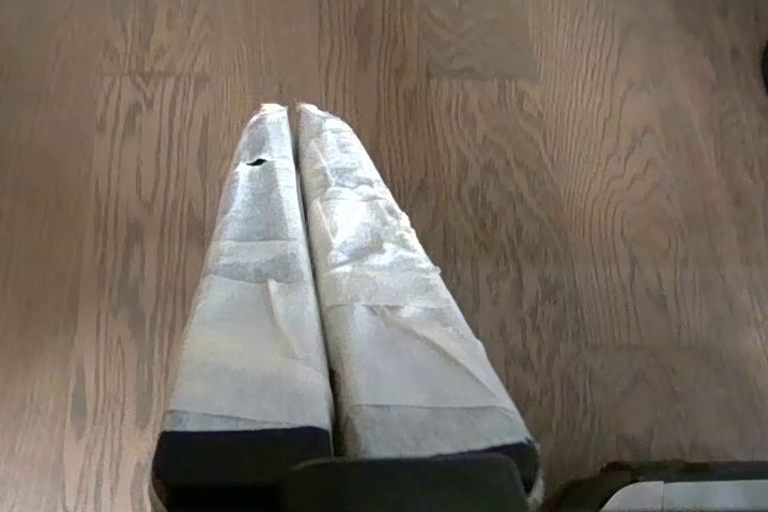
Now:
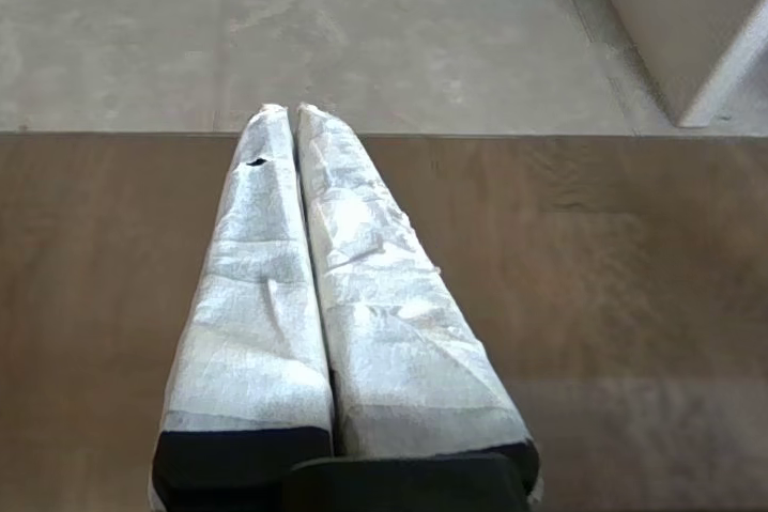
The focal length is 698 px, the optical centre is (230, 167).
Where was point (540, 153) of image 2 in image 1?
[438, 7]
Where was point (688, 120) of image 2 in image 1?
out of view
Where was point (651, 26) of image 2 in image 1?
out of view
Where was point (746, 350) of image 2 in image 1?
[616, 233]
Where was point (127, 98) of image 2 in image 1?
out of view
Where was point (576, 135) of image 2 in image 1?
out of view
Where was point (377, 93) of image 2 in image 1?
out of view
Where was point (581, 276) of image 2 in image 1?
[457, 152]
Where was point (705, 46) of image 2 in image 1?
out of view
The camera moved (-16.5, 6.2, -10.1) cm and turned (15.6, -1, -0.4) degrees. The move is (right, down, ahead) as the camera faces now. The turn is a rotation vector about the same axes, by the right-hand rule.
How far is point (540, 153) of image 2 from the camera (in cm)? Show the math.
Same point in image 1: (438, 7)
Lens distortion: small
Without the rotation = (438, 7) rotated by (-15.6, 1, 0.4) degrees = (447, 201)
Parallax in x = 447 - 540 = -93 px
Pixels from centre = 447 - 230 = 217 px
Depth = (focal length * move right - pixels from centre * move ahead) / parallax = (698 * (-16.5) - 217 * (-10.1)) / (-93) = (-11517 - (-2191.7)) / (-93) = -9325.3 / (-93) = 100.3 cm
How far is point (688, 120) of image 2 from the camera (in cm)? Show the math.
Same point in image 1: out of view, so can't triangulate
Depth by eye: about 99.0 cm
